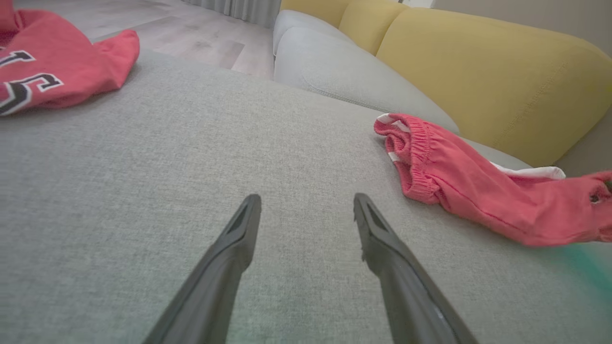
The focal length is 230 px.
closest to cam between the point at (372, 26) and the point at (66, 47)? The point at (66, 47) is nearer the lens.
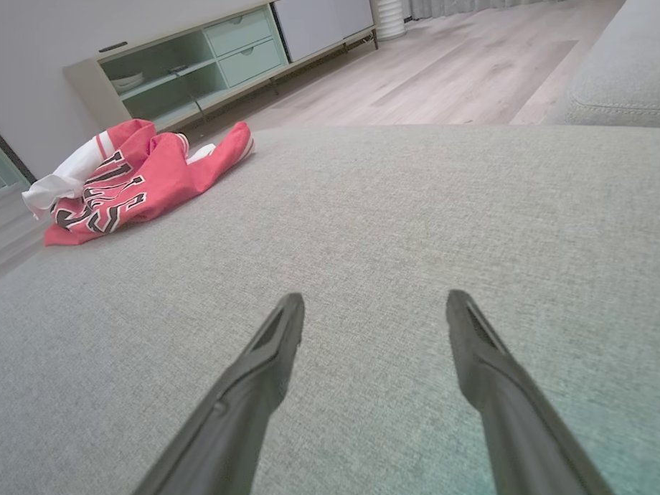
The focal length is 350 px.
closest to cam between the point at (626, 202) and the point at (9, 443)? The point at (626, 202) is nearer the lens.
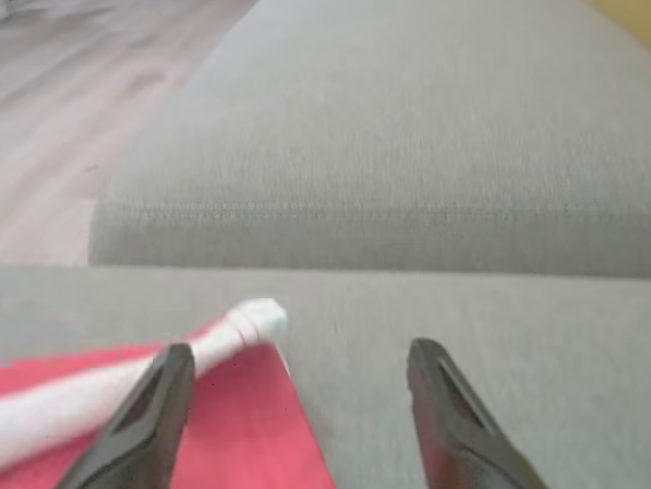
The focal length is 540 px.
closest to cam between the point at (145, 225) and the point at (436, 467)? The point at (436, 467) is nearer the lens.
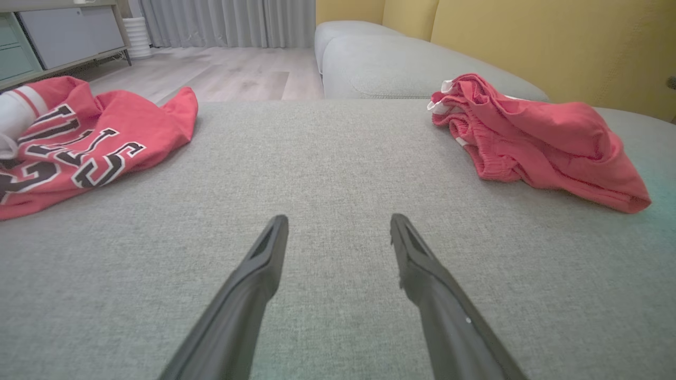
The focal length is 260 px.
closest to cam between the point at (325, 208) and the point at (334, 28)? The point at (325, 208) is nearer the lens.
